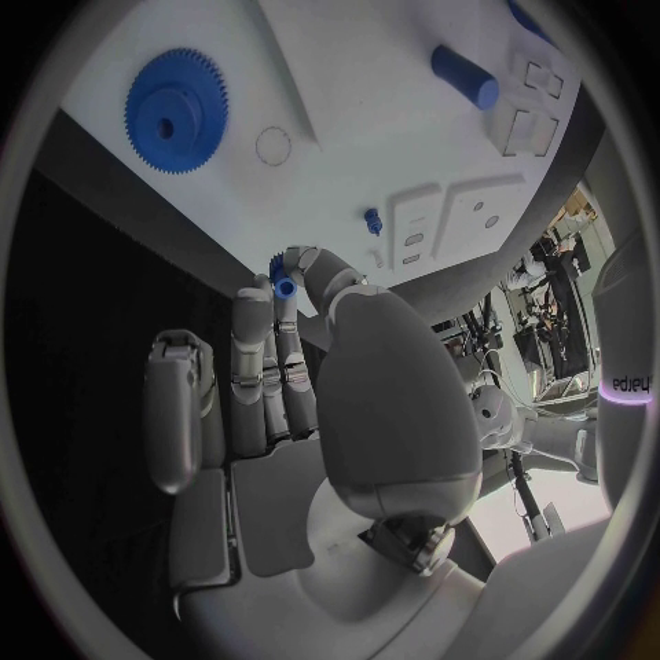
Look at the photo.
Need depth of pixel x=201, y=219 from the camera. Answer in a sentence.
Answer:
The image puts pixel x=201, y=219 at a depth of 12.0 cm.
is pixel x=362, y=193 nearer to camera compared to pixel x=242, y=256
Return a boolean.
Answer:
True
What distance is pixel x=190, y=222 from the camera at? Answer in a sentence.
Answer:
The depth at pixel x=190, y=222 is 12.2 cm.
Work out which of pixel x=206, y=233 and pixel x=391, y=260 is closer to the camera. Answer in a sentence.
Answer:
Between pixel x=206, y=233 and pixel x=391, y=260, the lens is nearest to pixel x=206, y=233.
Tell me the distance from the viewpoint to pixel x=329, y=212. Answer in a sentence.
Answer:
The distance from the camera to pixel x=329, y=212 is 15.1 cm.
